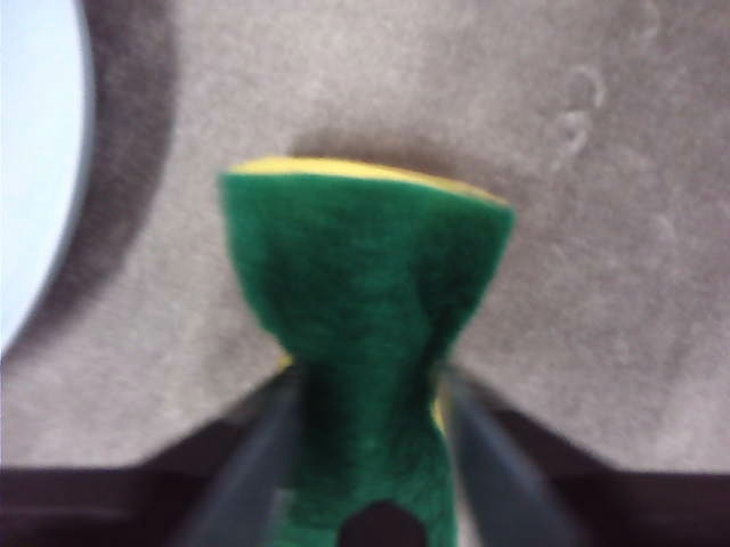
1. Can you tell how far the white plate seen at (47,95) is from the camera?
13.0cm
